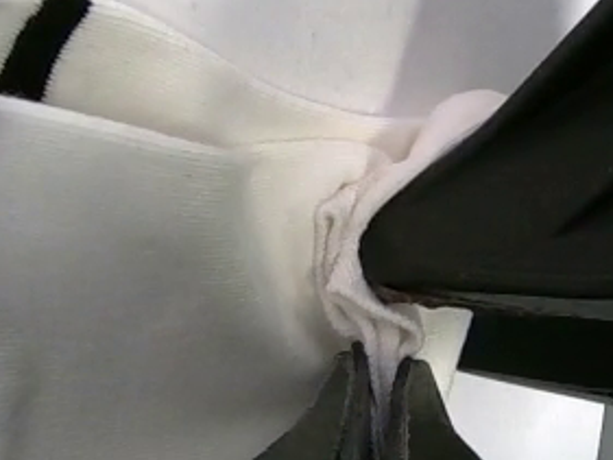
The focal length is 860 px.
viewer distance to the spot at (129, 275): 12.5 centimetres
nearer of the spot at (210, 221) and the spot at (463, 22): the spot at (210, 221)
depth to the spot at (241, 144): 13.5 centimetres
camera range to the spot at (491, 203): 13.1 centimetres
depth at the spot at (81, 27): 11.5 centimetres
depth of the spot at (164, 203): 12.6 centimetres
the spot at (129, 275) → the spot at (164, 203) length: 1.1 centimetres
